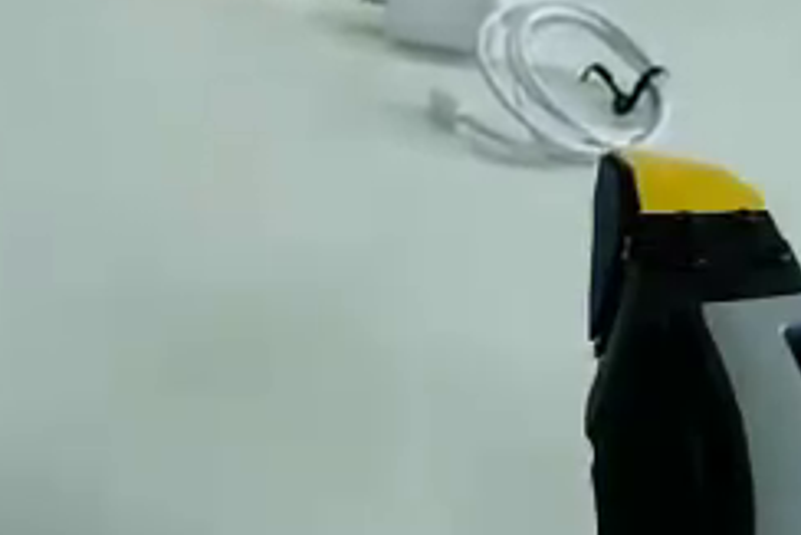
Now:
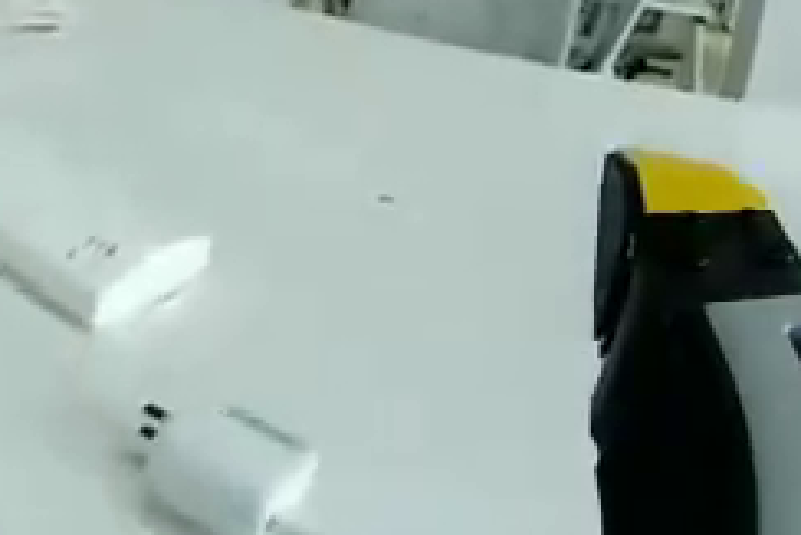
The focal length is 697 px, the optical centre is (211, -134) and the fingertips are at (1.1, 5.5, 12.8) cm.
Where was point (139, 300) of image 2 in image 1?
out of view
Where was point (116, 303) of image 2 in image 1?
out of view
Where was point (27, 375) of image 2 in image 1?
[238, 6]
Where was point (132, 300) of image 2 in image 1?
out of view
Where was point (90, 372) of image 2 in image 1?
out of view
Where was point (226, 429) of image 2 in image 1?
out of view
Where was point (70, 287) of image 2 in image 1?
out of view
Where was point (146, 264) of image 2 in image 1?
out of view
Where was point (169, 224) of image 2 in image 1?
out of view
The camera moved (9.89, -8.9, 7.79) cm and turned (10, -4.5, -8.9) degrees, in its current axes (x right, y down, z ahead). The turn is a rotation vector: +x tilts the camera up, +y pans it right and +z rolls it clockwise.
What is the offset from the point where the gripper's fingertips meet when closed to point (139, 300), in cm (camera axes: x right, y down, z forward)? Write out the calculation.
In image 1: out of view, so can't triangulate
Estimated depth ≈ 28.9 cm
Right of the camera ≈ -3.5 cm
Down from the camera ≈ 21.0 cm
Offset = (right, down, depth) − fingertips = (-3.5, 21.0, 28.9) − (1.1, 5.5, 12.8) = (-4.6, 15.5, 16.1) cm
Would the fingertips close on that exact spot? no
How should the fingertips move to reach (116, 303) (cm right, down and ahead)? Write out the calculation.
In image 1: out of view, so can't triangulate
Estimated depth ≈ 27.7 cm
Right of the camera ≈ -4.4 cm
Down from the camera ≈ 20.4 cm
Offset = (right, down, depth) − fingertips = (-4.4, 20.4, 27.7) − (1.1, 5.5, 12.8) = (-5.5, 14.9, 14.9) cm
Would the fingertips close on that exact spot? no
